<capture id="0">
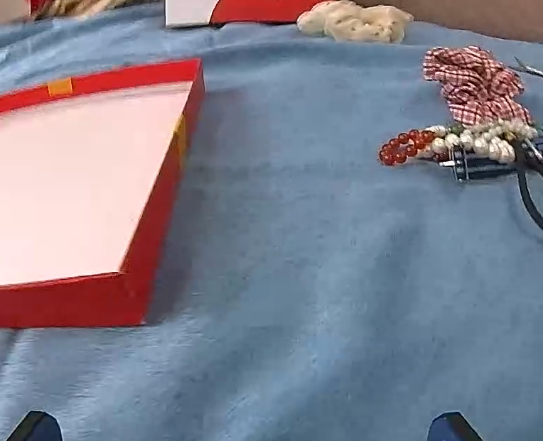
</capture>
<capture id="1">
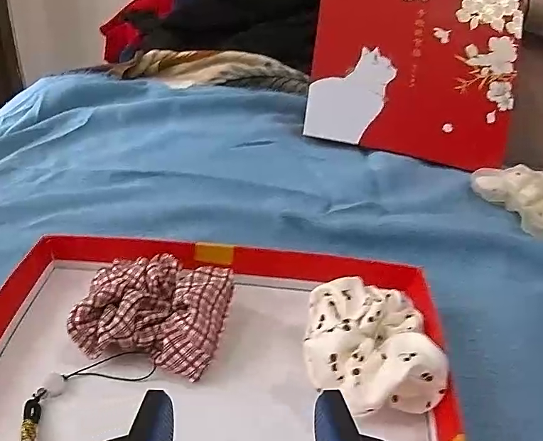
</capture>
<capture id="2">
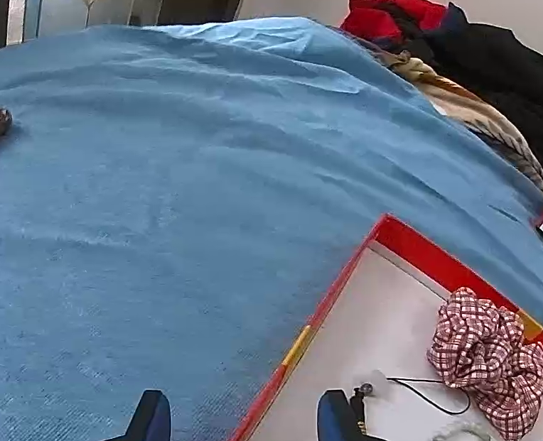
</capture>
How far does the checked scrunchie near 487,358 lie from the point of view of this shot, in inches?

8 inches

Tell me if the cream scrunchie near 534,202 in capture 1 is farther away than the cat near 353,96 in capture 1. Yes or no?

no

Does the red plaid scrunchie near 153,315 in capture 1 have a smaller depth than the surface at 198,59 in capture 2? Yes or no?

yes

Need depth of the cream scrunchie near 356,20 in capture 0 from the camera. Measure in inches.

17 inches

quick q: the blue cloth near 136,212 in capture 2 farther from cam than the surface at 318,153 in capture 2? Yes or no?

no

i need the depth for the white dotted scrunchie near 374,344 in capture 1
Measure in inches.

8 inches

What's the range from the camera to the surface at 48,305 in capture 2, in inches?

7 inches

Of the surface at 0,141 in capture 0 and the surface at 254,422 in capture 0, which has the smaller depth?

the surface at 254,422 in capture 0

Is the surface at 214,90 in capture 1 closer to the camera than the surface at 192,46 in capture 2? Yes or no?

no

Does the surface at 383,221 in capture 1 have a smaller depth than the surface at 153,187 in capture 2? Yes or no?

no

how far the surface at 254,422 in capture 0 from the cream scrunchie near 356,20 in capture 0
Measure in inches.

17 inches

